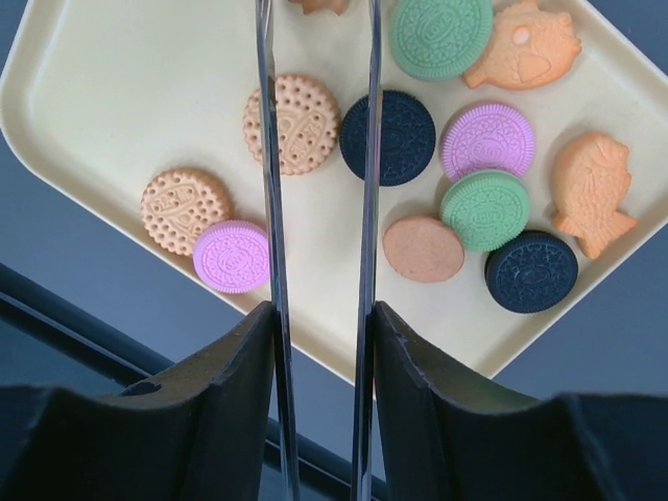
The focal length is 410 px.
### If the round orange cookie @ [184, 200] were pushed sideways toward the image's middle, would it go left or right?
right

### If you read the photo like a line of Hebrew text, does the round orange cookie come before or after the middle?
after

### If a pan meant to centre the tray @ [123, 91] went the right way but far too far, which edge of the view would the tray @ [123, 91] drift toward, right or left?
right

